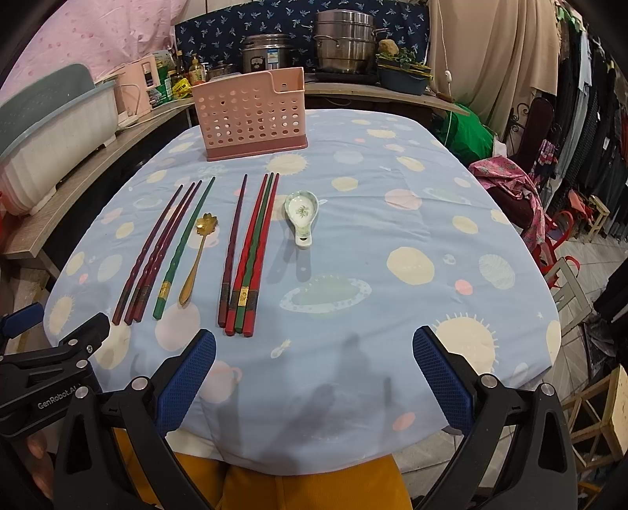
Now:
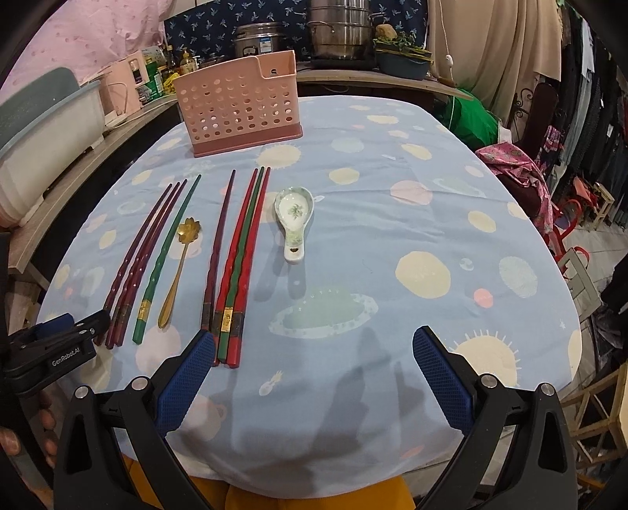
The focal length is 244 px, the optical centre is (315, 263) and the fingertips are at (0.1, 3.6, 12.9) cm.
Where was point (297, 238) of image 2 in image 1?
[305, 232]
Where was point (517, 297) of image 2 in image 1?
[496, 289]
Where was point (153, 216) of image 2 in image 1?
[170, 211]
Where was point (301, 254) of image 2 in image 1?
[309, 242]
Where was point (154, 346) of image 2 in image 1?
[174, 321]
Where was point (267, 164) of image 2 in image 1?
[276, 170]
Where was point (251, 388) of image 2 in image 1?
[263, 352]
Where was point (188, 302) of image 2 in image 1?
[208, 283]
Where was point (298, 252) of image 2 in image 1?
[307, 240]
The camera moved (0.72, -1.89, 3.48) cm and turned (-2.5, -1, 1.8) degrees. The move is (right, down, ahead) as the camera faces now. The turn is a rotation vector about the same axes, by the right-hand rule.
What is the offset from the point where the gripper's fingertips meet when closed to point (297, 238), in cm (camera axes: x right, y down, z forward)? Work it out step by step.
In image 1: (305, 232)
Lens distortion: small
Without the rotation = (305, 232) rotated by (2.5, 1, -1.8) degrees = (308, 221)
Parallax in y = 221 - 238 = -17 px
Pixels from centre = 221 - 263 = -42 px
Depth = (focal length · move down - pixels from centre · move ahead) / parallax = (244 · (-1.89) - (-42) · 3.48) / (-17) = (-461.16 - (-146.16)) / (-17) = -315 / (-17) = 18.5 cm
Right of the camera = (x - centre x) · depth / focal length = (297 - 315) · 18.5 / 244 = -1.4 cm
Down from the camera = (y - centre y) · depth / focal length = (238 - 263) · 18.5 / 244 = -1.9 cm
Offset = (right, down, depth) - fingertips = (-1.4, -1.9, 18.5) - (0.1, 3.6, 12.9) = (-1.5, -5.5, 5.6) cm
Is that point where the fingertips would close? no
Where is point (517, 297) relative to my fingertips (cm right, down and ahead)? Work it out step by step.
In image 1: (496, 289)
Lens distortion: too large to triangulate
Depth ≈ 15.7 cm
Right of the camera ≈ 17.8 cm
Down from the camera ≈ 3.0 cm
Offset = (right, down, depth) - fingertips = (17.8, 3.0, 15.7) - (0.1, 3.6, 12.9) = (17.7, -0.6, 2.8) cm
Is that point where the fingertips would close? no
